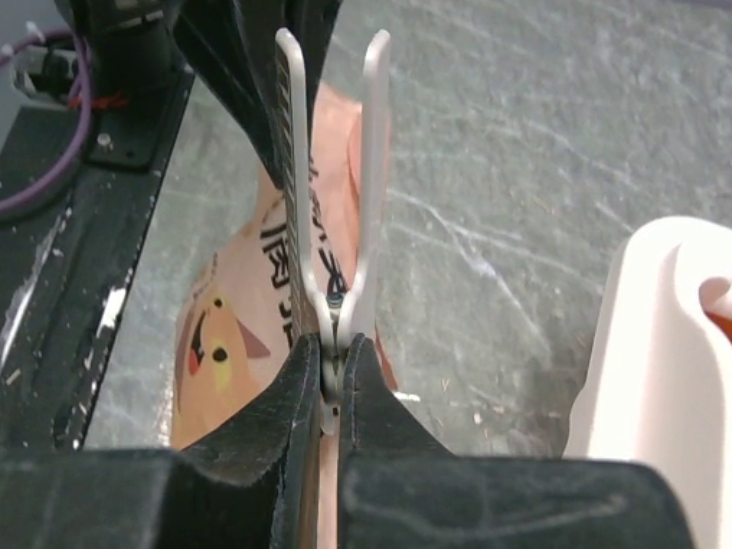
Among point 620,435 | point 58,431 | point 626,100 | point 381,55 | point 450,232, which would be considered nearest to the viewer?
point 381,55

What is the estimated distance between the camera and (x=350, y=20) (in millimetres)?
569

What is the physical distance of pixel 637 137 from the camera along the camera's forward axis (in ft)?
1.790

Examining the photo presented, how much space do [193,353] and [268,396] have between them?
0.191m

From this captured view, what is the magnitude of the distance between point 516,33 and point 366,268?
1.764ft

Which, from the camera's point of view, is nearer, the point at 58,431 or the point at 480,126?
the point at 58,431

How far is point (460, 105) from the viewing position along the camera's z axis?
53.3cm

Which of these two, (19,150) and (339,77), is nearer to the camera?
(19,150)

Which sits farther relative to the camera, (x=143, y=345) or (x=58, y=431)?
(x=143, y=345)

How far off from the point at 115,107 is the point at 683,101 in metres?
0.544

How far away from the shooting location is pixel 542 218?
48.3 cm

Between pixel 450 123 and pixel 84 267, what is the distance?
33.2 centimetres

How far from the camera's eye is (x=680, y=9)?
655 mm

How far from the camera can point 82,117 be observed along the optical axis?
1.446 ft

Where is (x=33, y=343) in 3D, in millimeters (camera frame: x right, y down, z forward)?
(-223, 47, 373)

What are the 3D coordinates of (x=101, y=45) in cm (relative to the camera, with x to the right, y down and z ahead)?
(-20.2, -17.4, 42.7)

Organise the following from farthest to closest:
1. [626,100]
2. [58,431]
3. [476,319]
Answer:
[626,100], [476,319], [58,431]

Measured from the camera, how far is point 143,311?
0.396 m

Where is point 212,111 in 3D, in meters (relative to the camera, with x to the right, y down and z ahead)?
(-0.133, -0.141, 0.491)

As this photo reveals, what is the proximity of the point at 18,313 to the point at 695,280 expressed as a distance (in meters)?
0.427

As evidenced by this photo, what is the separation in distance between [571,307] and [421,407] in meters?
0.149

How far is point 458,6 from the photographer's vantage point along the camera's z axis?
1.978 feet

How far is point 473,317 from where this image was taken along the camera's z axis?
0.429m
